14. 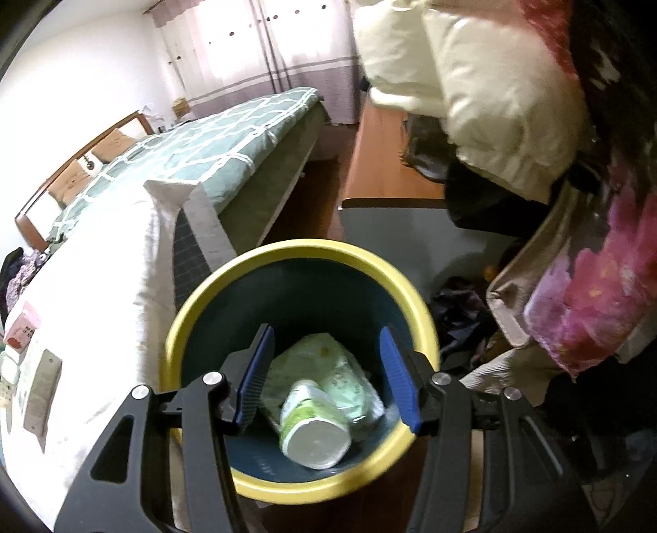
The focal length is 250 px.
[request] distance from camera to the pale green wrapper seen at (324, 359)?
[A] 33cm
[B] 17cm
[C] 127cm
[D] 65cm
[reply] [A]
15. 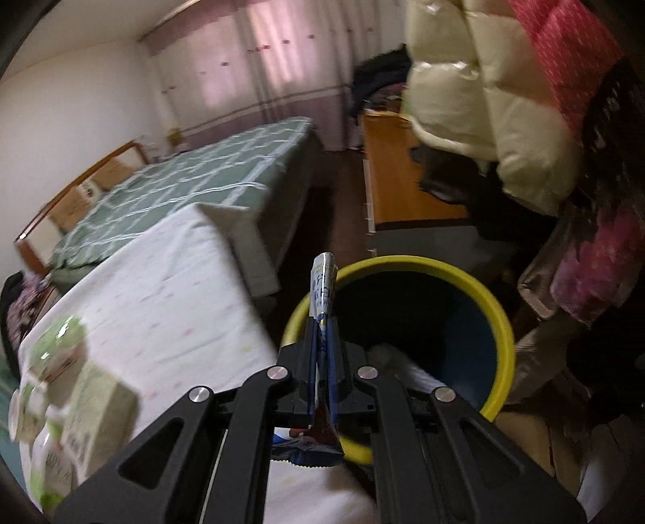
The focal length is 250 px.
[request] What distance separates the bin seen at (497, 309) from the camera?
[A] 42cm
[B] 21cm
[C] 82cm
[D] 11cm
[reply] [B]
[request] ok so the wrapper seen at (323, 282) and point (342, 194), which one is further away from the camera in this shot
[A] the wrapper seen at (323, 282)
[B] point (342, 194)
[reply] [B]
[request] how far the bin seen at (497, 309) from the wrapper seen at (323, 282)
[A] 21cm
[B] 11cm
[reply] [A]
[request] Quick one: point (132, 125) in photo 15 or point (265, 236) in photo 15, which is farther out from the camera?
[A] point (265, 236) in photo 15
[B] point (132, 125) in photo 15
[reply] [B]
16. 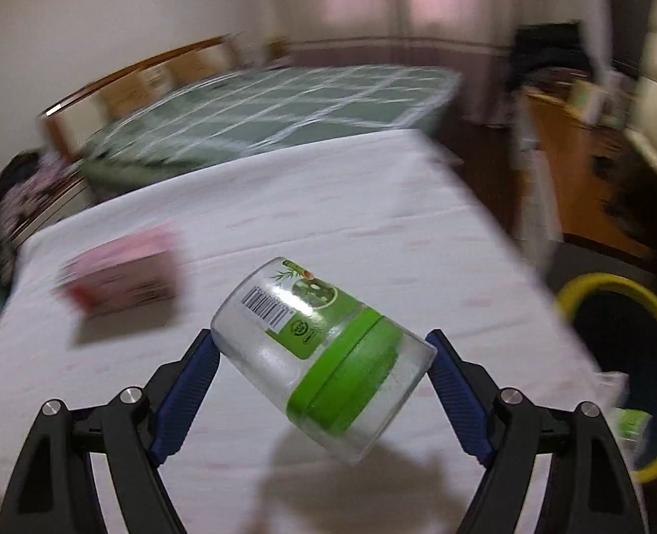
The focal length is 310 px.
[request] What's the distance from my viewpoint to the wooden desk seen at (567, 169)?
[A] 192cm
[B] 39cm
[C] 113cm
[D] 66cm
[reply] [D]
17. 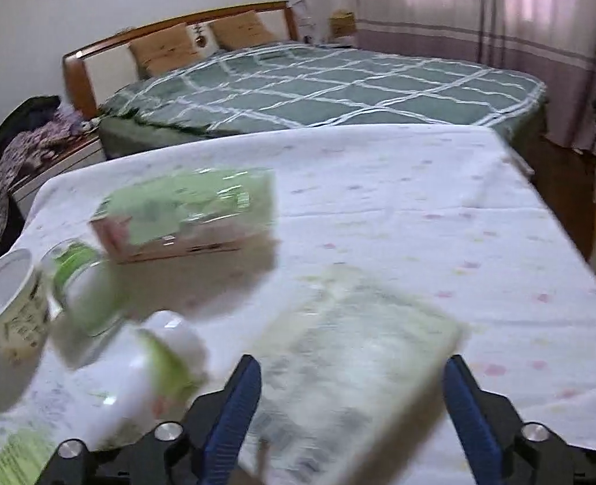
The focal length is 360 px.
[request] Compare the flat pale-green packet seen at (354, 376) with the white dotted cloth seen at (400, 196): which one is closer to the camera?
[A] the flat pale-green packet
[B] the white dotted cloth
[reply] [A]
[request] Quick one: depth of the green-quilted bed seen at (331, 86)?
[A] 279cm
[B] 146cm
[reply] [B]
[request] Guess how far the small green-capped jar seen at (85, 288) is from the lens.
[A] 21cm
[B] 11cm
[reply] [A]
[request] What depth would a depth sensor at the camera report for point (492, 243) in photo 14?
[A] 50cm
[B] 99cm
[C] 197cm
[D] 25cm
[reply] [A]
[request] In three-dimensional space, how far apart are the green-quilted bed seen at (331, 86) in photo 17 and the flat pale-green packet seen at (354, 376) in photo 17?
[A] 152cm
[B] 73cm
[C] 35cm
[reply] [A]
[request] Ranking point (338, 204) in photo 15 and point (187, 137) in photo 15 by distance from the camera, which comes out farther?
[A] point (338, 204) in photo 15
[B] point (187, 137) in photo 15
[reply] [B]
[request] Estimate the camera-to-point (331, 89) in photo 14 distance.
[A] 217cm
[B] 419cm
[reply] [A]
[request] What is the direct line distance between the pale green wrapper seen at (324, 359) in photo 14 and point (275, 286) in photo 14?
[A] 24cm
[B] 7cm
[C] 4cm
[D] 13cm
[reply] [D]
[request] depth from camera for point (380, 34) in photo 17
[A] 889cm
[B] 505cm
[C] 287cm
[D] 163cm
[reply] [C]
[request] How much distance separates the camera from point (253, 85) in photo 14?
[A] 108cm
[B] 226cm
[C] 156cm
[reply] [B]
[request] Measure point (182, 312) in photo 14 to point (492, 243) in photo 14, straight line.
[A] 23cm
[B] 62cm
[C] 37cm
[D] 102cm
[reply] [B]
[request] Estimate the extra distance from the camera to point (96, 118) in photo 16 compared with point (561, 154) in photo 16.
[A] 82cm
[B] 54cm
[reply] [A]
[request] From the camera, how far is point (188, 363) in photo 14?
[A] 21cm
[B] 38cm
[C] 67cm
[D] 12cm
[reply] [A]
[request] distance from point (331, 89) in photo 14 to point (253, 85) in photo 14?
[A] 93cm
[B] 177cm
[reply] [A]
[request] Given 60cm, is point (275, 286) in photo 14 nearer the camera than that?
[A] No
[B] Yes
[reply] [B]
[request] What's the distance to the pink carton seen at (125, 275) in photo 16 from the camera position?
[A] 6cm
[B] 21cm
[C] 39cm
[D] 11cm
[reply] [B]
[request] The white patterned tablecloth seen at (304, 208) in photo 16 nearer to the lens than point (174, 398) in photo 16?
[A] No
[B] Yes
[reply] [A]
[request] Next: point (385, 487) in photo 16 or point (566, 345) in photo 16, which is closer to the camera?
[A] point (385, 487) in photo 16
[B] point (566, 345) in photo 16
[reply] [A]
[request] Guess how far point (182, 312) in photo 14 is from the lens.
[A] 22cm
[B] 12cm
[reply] [A]
